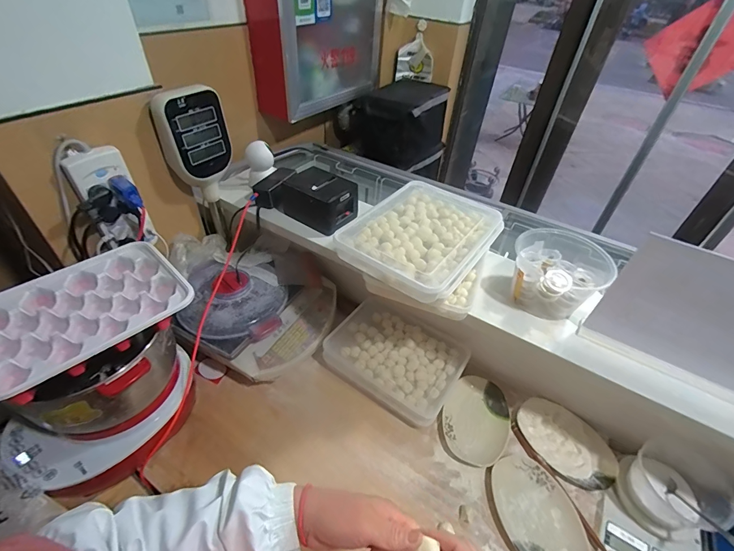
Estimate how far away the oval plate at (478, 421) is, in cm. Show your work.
Endpoints: (474, 375), (474, 467)
Actual span ~ 19.8 cm
Apparent span = 467 - 375 = 92 px
Focal length ~ 350 px
Distance = focal length * actual span / apparent span = 350 * 19.8 / 92 = 75.3 cm
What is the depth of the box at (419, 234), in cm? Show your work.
Endpoints: (334, 245), (502, 220)
Actual span ~ 32.3 cm
Apparent span = sqrt((502 - 334)**2 + (245 - 220)**2) = 170 px
Distance = focal length * actual span / apparent span = 350 * 32.3 / 170 = 66.5 cm
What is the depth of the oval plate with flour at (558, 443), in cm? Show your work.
Endpoints: (517, 409), (613, 484)
Actual span ~ 25.5 cm
Apparent span = sqrt((613 - 517)**2 + (484 - 409)**2) = 122 px
Distance = focal length * actual span / apparent span = 350 * 25.5 / 122 = 73.2 cm
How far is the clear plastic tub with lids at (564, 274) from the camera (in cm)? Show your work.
Endpoints: (513, 275), (617, 275)
Actual span ~ 19.7 cm
Apparent span = 617 - 513 = 104 px
Distance = focal length * actual span / apparent span = 350 * 19.7 / 104 = 66.3 cm
